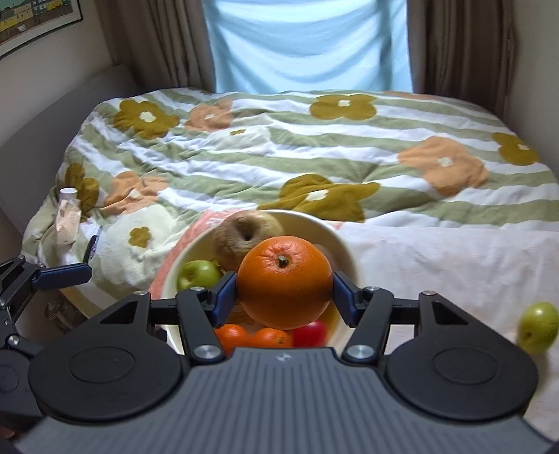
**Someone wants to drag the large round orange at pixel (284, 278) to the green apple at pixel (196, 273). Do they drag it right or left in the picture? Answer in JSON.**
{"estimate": "left"}

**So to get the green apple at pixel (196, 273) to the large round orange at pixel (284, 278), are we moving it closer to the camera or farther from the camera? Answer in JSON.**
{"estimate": "closer"}

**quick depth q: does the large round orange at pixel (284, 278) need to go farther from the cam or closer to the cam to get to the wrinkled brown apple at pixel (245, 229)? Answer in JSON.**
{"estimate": "farther"}

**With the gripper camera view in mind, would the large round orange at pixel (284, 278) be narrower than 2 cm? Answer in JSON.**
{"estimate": false}

